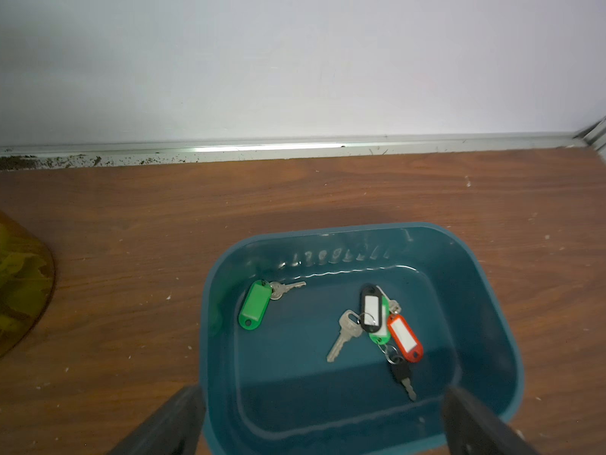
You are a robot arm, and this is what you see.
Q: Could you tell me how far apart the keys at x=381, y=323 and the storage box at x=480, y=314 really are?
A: 9.3 cm.
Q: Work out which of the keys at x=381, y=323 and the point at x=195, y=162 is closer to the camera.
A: The keys at x=381, y=323.
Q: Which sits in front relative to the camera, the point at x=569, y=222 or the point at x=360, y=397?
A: The point at x=360, y=397.
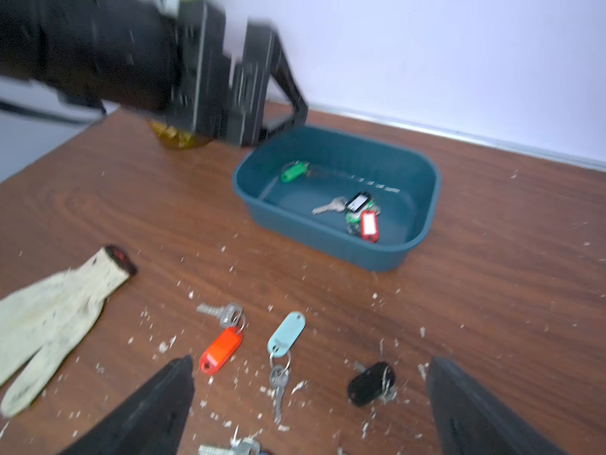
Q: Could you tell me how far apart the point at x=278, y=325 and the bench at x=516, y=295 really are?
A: 27.5 cm.
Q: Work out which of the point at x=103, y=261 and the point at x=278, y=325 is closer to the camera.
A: The point at x=278, y=325.
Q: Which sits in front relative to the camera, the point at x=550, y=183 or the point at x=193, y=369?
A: The point at x=193, y=369.
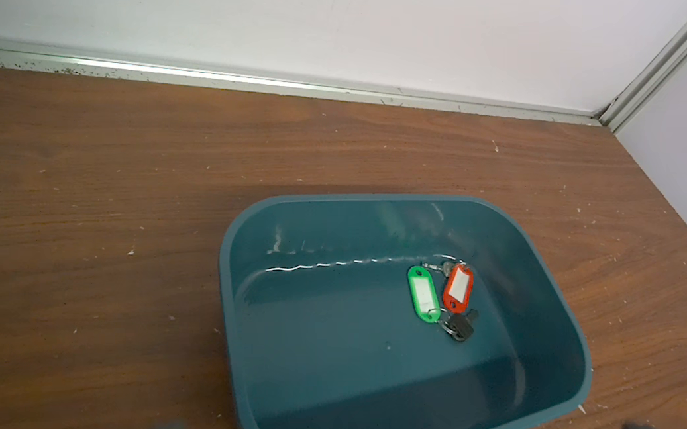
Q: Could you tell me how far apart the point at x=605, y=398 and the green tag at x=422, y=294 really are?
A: 18.7 cm.
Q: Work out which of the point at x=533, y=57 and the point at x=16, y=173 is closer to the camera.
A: The point at x=16, y=173.
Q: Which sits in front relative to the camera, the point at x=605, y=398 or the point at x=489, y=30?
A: The point at x=605, y=398.
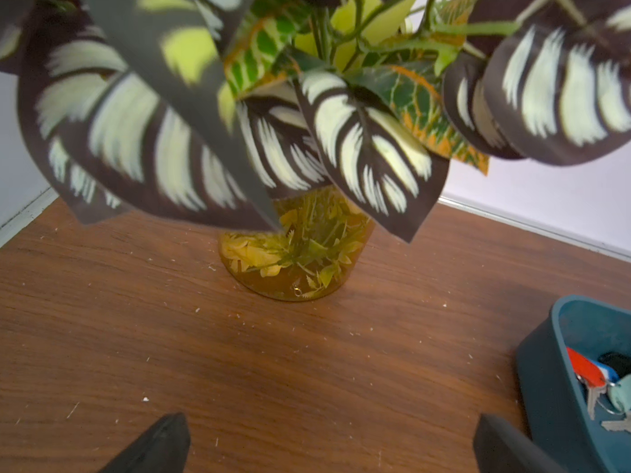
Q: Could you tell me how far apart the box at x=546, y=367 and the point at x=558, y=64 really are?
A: 23.1 cm.
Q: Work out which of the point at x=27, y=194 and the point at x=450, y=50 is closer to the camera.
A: The point at x=450, y=50.
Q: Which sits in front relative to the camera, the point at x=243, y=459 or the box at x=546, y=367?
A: The point at x=243, y=459.
